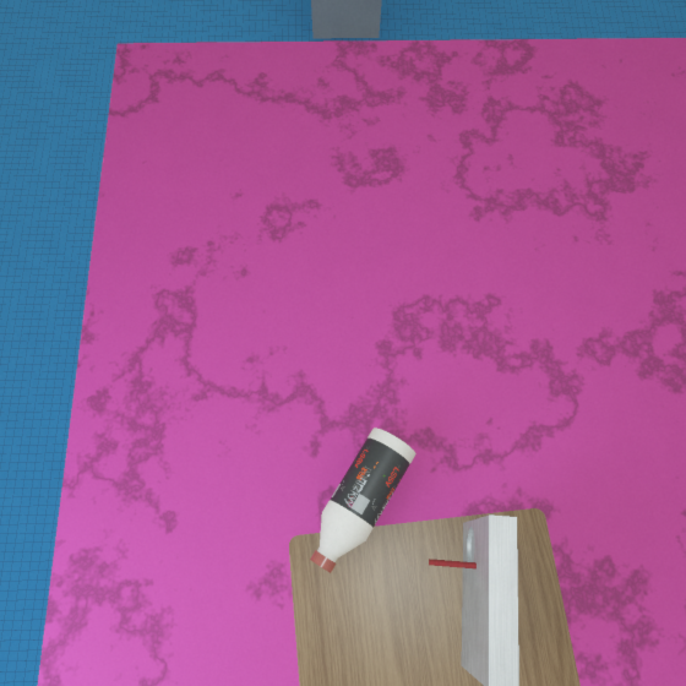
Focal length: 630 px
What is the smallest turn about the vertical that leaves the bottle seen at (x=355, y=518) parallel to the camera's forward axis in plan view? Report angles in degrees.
31°
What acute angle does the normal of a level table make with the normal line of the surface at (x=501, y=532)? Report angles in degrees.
0°
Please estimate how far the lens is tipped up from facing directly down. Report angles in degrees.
19°
